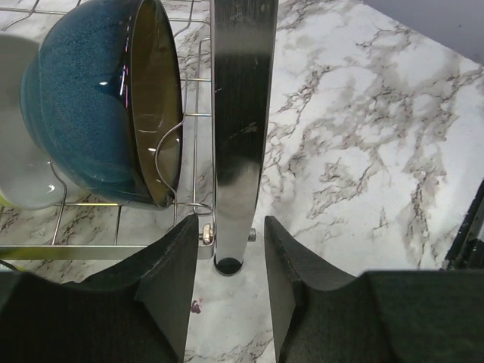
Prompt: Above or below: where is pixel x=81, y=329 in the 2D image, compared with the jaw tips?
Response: Below

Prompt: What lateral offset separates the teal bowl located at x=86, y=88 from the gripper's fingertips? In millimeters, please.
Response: Left 61 millimeters

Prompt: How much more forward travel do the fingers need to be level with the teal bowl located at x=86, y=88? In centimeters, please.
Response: 3.1 centimeters

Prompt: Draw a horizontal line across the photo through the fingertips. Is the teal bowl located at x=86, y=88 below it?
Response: No

